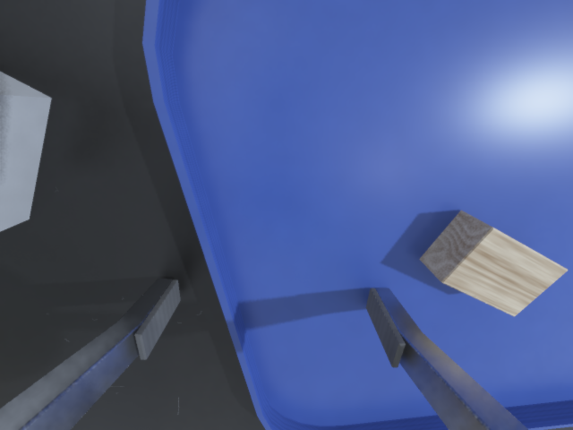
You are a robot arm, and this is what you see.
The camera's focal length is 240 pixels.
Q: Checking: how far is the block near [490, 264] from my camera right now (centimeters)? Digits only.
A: 8.2
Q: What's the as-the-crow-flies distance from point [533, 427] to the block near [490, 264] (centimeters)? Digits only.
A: 12.8
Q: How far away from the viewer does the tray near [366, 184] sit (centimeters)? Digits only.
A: 8.5
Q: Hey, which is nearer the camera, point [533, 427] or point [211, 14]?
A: point [211, 14]
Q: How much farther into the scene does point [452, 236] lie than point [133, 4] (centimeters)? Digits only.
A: 2.2
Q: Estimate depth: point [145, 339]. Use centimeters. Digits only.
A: 7.7
